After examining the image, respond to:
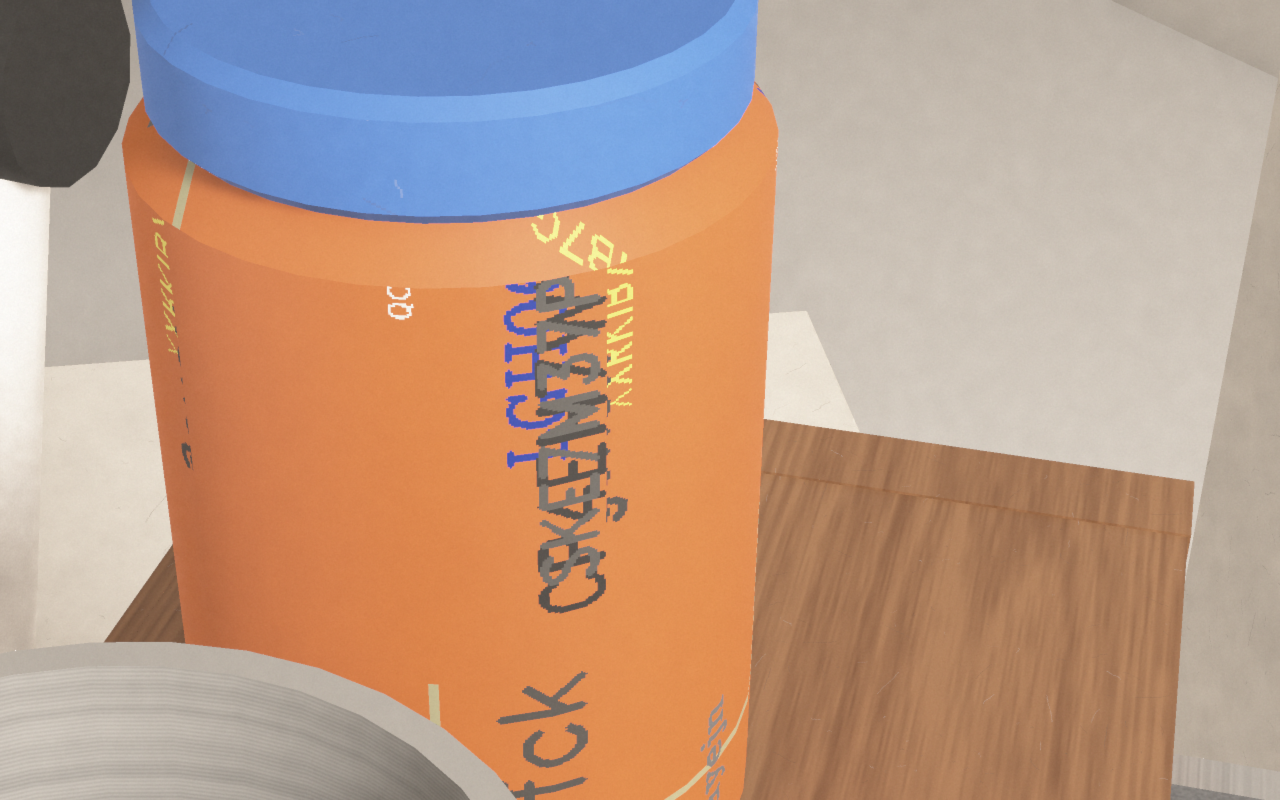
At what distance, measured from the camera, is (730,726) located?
30.2 centimetres

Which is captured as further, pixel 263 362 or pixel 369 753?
pixel 263 362

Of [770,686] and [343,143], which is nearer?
[343,143]

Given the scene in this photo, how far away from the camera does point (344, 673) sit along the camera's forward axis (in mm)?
269

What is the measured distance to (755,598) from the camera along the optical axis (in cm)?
36.7

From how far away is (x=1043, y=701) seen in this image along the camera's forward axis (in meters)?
0.346

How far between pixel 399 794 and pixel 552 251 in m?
0.081

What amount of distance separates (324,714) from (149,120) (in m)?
0.109

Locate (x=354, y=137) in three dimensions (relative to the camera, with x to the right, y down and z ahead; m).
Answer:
(-0.030, -0.027, 0.232)

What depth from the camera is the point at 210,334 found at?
0.825ft

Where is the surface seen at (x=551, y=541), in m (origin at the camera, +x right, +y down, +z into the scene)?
(-0.010, 0.016, 0.258)

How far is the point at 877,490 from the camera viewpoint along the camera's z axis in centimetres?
39.3

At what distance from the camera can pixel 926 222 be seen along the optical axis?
3263mm

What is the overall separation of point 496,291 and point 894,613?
146mm

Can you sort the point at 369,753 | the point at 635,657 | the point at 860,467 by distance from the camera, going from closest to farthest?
the point at 369,753 → the point at 635,657 → the point at 860,467

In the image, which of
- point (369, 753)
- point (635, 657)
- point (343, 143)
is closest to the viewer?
point (369, 753)

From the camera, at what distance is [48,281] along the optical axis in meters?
3.089

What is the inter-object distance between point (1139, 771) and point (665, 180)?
13.7cm

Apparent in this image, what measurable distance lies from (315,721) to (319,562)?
0.086 meters

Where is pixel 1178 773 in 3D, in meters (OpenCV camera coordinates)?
(0.095, 0.066, 0.391)

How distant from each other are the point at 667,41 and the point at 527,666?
77mm

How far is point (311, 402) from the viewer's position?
0.814 ft
